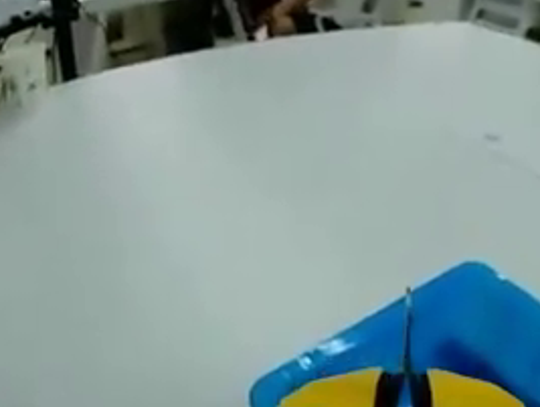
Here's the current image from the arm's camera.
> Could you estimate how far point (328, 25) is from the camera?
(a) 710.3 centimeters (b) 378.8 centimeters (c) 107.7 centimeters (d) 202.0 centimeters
(d)
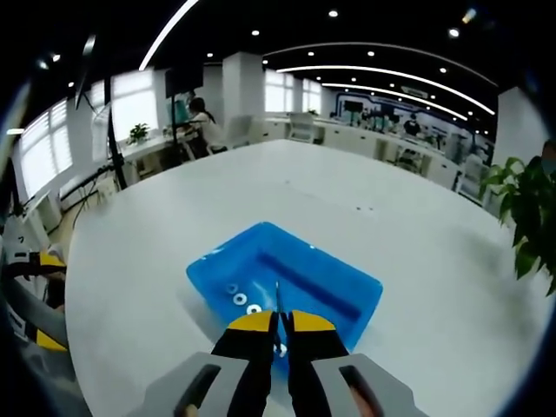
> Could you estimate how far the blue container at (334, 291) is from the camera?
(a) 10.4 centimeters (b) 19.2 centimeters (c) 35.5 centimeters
(b)
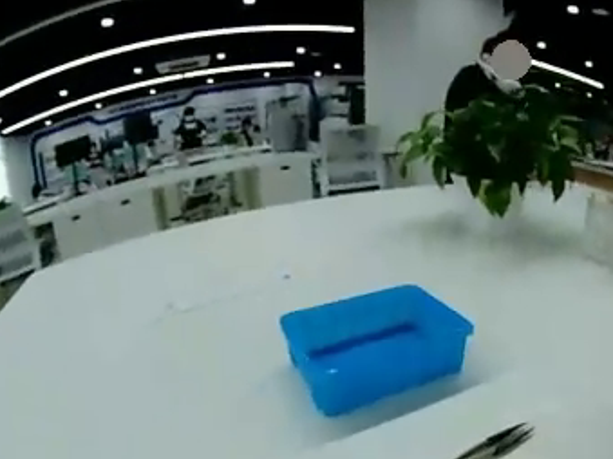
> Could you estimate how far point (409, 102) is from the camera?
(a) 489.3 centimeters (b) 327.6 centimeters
(b)
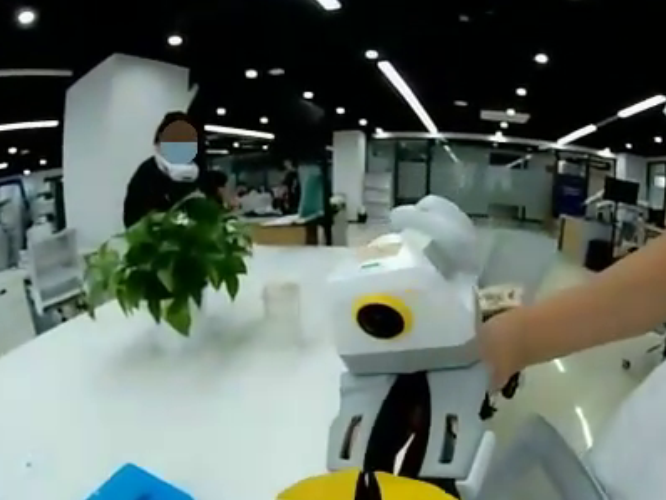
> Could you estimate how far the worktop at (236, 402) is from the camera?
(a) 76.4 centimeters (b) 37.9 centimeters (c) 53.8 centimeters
(c)
